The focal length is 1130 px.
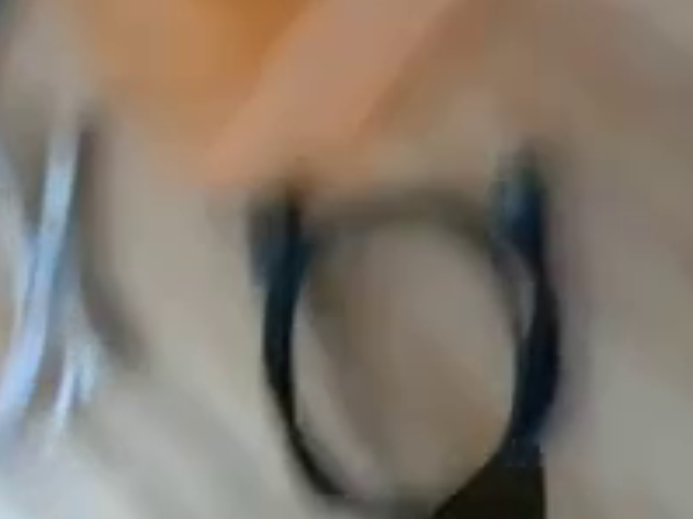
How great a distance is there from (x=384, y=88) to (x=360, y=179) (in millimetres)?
36

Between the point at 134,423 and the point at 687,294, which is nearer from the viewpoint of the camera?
the point at 687,294

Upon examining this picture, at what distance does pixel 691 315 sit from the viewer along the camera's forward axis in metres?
0.33

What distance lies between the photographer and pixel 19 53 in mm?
547

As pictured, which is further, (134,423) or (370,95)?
(134,423)

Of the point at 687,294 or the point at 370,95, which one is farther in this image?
the point at 370,95

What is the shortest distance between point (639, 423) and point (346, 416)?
119 mm

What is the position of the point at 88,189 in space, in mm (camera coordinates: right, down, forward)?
(-108, -29, 513)

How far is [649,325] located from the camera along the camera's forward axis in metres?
0.34

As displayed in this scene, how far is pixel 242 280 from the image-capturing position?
1.481 ft

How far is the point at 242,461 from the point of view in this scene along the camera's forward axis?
1.480 ft

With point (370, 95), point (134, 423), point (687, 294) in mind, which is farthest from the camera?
point (134, 423)

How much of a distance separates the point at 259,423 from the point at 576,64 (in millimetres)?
187

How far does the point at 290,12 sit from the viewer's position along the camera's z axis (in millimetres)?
434

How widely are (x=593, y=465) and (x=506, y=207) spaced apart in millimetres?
87

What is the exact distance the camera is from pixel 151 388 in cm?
48.6

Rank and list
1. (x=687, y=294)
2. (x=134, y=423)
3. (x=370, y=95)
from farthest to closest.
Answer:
(x=134, y=423), (x=370, y=95), (x=687, y=294)

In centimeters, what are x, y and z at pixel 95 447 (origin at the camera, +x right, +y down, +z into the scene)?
(-10.6, 8.2, 50.8)

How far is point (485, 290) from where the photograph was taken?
0.38 metres

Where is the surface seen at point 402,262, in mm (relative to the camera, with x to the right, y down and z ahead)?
(21, 1, 399)

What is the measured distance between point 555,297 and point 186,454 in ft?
0.61

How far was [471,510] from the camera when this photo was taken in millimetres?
89

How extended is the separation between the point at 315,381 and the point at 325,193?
7.0 centimetres
